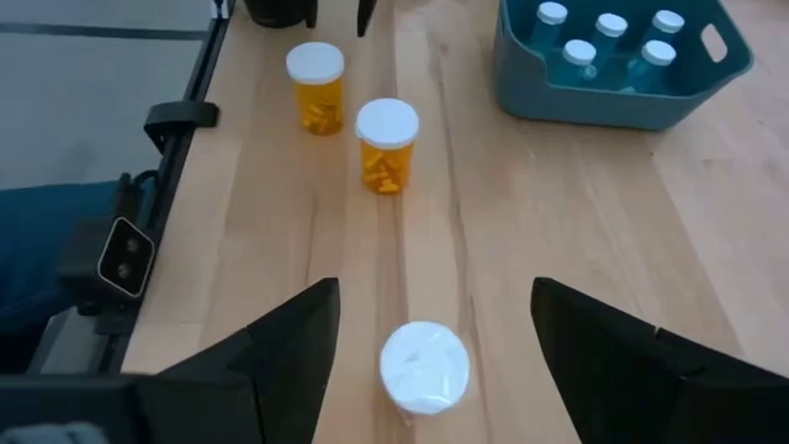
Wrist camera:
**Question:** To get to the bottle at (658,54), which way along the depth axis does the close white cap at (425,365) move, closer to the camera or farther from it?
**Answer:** farther

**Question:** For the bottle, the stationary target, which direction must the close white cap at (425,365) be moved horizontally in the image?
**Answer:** right

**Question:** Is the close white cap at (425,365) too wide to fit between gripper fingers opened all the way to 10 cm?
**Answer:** Nope

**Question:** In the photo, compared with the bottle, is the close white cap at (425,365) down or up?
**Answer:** down

